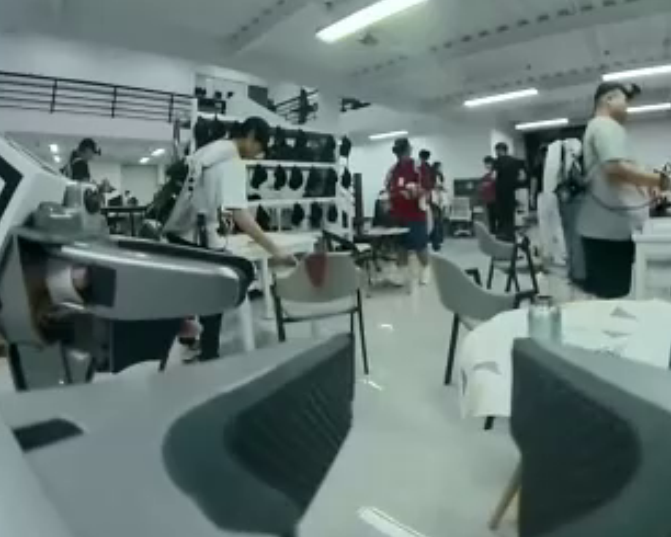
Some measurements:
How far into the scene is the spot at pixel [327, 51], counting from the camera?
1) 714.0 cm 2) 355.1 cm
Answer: 2
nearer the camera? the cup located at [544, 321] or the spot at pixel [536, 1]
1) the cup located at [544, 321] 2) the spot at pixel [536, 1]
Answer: 1
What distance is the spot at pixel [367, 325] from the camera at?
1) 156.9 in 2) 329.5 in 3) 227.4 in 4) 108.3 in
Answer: 4
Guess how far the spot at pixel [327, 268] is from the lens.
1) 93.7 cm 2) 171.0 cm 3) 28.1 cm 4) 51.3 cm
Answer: 2
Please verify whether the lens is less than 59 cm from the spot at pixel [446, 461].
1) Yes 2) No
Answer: 2
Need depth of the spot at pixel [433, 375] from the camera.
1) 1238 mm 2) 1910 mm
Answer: 2
